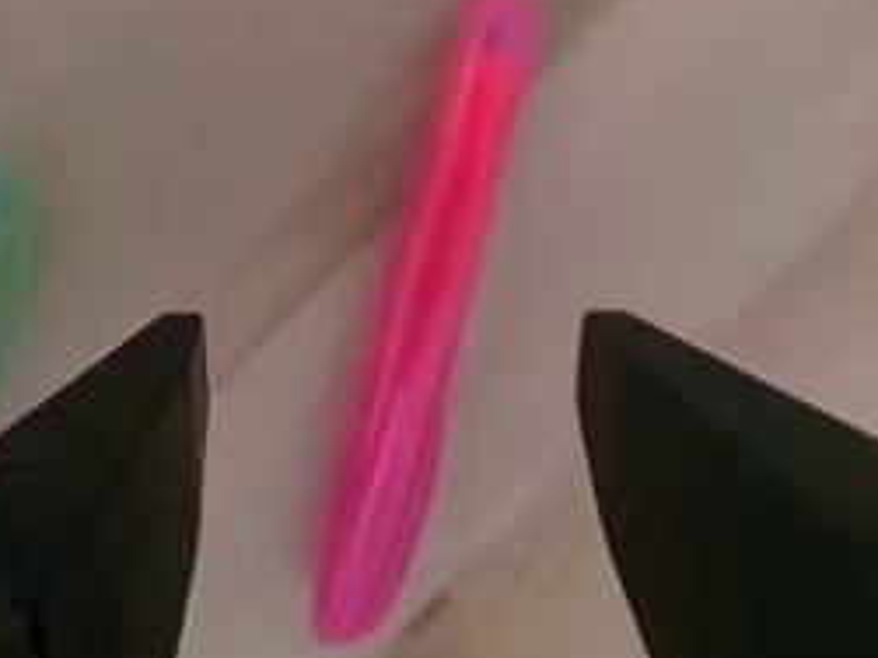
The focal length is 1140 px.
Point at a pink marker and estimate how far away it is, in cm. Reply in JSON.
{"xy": [421, 348], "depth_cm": 14.4}
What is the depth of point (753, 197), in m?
0.16
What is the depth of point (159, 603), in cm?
8.5
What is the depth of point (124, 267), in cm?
14.2
